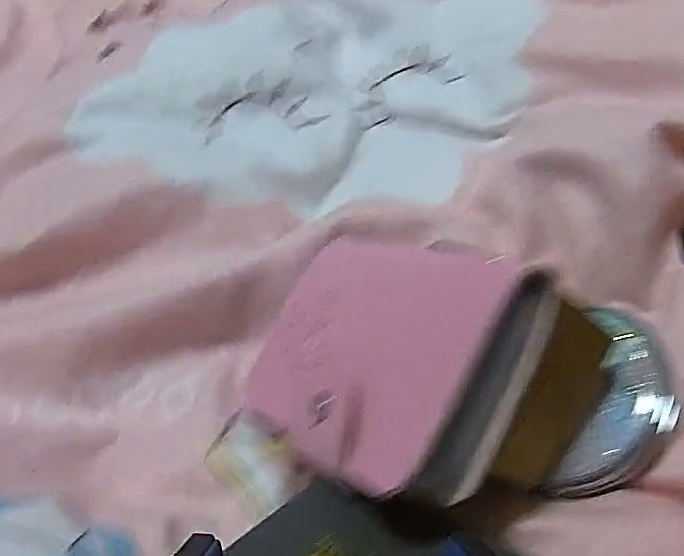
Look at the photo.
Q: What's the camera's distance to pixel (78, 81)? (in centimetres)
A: 34.4 centimetres.
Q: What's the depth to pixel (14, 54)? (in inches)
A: 17.3 inches.
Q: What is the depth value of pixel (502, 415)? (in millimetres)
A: 186 millimetres.
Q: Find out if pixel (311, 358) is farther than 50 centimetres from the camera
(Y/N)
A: N.
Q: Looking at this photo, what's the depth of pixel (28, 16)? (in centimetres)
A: 47.1 centimetres.
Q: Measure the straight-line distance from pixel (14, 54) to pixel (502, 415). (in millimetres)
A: 404 millimetres.
